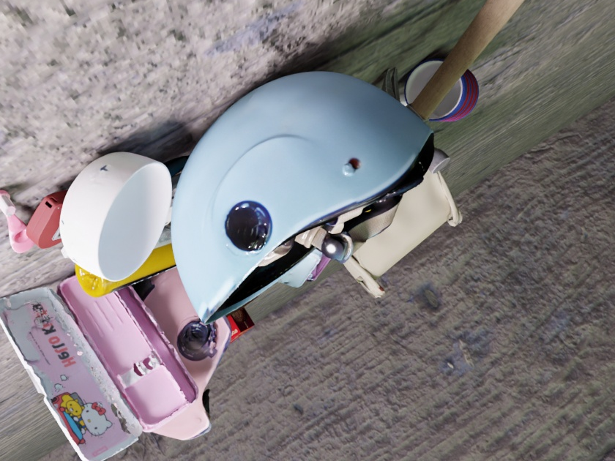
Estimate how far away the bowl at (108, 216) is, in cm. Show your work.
Edge pixels: (115, 152), (115, 281)
Real size across the view ≈ 10.6 cm
Size in the image = 281 - 152 = 129 px
Focal length ≈ 670 px
Depth = focal length × real size / size in the image = 670 × 10.6 / 129 = 55.1 cm
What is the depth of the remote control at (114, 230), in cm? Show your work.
Edge pixels: (59, 223), (167, 223)
Real size across the view ≈ 11.4 cm
Size in the image = 167 - 59 = 108 px
Depth = focal length × real size / size in the image = 670 × 11.4 / 108 = 70.7 cm
